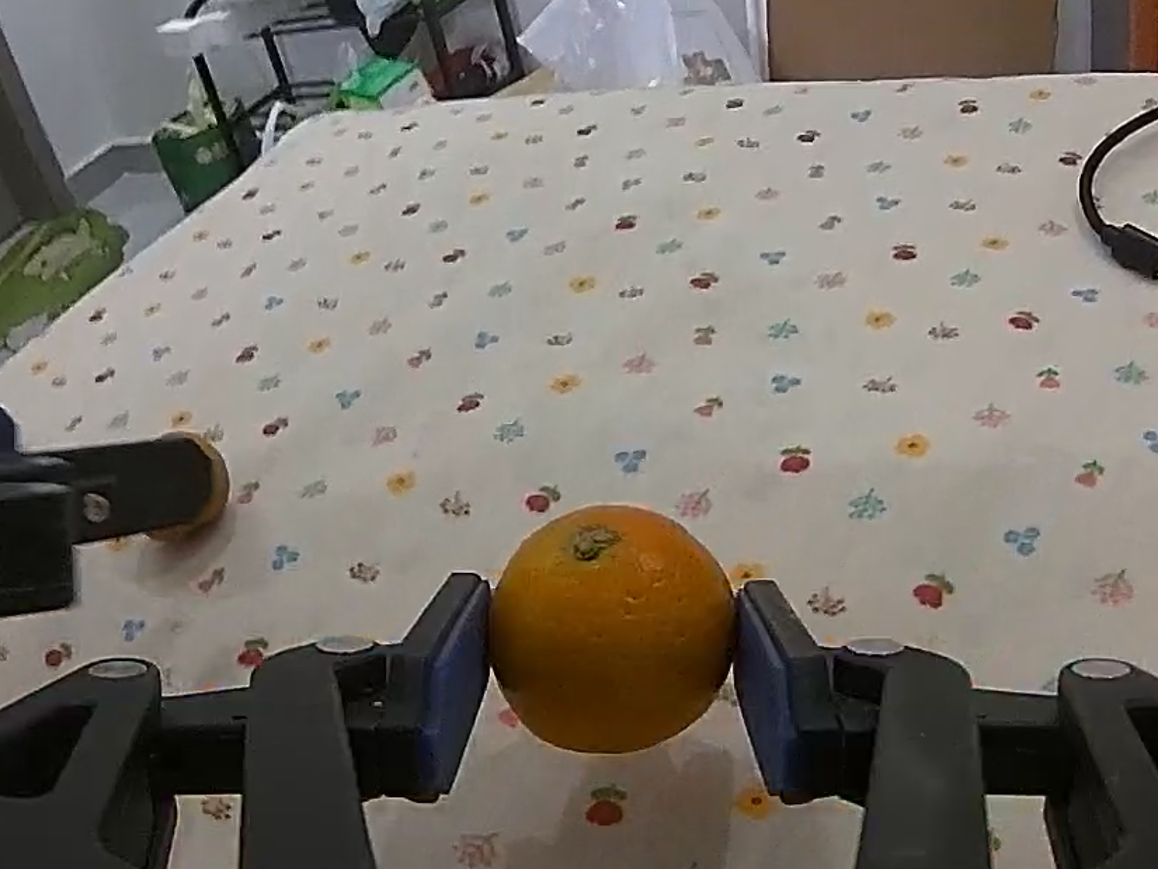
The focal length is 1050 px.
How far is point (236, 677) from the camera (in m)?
0.21
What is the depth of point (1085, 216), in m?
0.27
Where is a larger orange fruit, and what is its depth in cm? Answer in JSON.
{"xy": [615, 615], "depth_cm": 12.4}
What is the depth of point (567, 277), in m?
0.31
